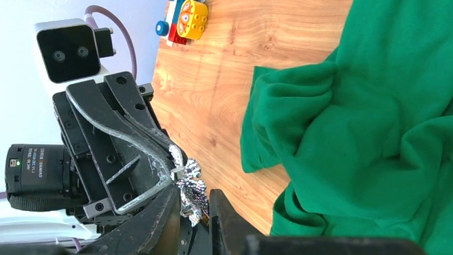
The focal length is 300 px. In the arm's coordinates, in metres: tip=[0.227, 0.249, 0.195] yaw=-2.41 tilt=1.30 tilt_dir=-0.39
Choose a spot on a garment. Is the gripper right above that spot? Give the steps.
Garment: pixel (374, 121)
Going straight down, the gripper lands at: (307, 193)
Error right in the image ~ 0.018 m
Error up in the image ~ 0.054 m
Image right, in the arm's axes = (cos(yaw), sin(yaw)) = (cos(-2.41), sin(-2.41)) = (-0.744, -0.668)
Image up, in the arm's axes = (-sin(yaw), cos(yaw)) = (0.668, -0.744)
Move = error right * image right + error up * image up = 0.018 * (-0.744, -0.668) + 0.054 * (0.668, -0.744) = (0.023, -0.052) m
Target = tip + move = (0.227, 0.249) + (0.023, -0.052) = (0.250, 0.197) m
Distance to move = sqrt(0.023**2 + (-0.052)**2) = 0.057 m
Lined up (within 0.02 m)? 0.057 >= 0.02, so no
